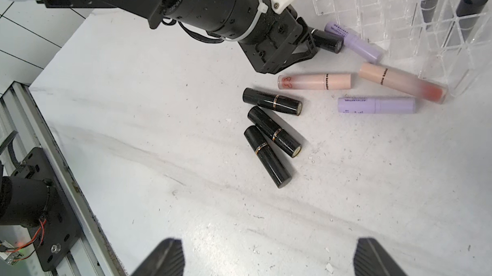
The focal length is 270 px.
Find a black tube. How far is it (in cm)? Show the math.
Location: (258, 144)
Edge pixels: (248, 127), (286, 184)
Apparent span = sqrt((286 - 248)^2 + (184 - 127)^2) = 69 px
Actual span ≈ 7.9 cm
Distance from the camera = focal length * actual span / apparent span = 270 * 7.9 / 69 = 30.9 cm
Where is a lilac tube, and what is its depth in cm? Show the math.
Location: (358, 44)
Edge pixels: (327, 23), (380, 59)
Apparent span = sqrt((380 - 327)^2 + (59 - 23)^2) = 64 px
Actual span ≈ 8.1 cm
Distance from the camera = focal length * actual span / apparent span = 270 * 8.1 / 64 = 34.2 cm
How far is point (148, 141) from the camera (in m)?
0.415
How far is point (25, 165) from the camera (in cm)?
47.3
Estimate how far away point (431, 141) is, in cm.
28.6
